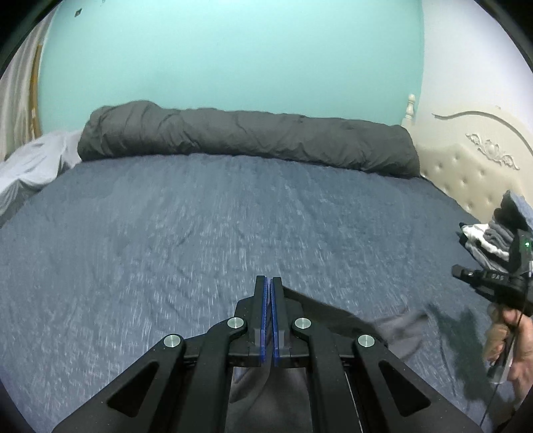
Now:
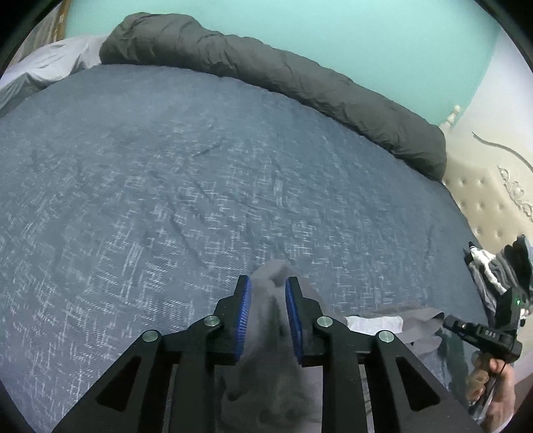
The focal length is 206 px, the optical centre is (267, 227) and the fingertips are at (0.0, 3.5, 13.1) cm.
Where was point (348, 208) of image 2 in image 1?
[309, 250]
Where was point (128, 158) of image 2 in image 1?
[127, 260]
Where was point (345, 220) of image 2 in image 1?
[306, 263]
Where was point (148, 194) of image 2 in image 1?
[147, 285]
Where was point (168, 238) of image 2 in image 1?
[166, 313]
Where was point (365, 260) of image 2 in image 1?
[329, 292]
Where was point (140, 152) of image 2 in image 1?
[135, 253]
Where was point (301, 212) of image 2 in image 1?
[263, 269]
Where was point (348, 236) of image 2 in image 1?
[309, 277]
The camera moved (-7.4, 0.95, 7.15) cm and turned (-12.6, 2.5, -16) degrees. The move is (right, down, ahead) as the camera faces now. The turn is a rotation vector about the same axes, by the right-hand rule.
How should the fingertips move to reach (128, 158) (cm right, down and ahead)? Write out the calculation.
In image 1: (127, 260)
Lens distortion: too large to triangulate
Depth by eye ≈ 20.3 cm
Right of the camera ≈ -17.3 cm
Down from the camera ≈ -8.5 cm
From the fingertips = (right, down, depth) - fingertips = (-17.3, -8.5, 20.3) - (0.0, 3.5, 13.1) = (-17.3, -12.0, 7.2) cm
If I closed now, would that point be between the fingertips? no
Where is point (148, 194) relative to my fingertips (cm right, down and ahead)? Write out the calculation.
In image 1: (147, 285)
Lens distortion: too large to triangulate
Depth by eye ≈ 18.5 cm
Right of the camera ≈ -12.3 cm
Down from the camera ≈ -3.4 cm
From the fingertips = (right, down, depth) - fingertips = (-12.3, -3.4, 18.5) - (0.0, 3.5, 13.1) = (-12.3, -6.9, 5.4) cm
If I closed now, would that point be between the fingertips? no
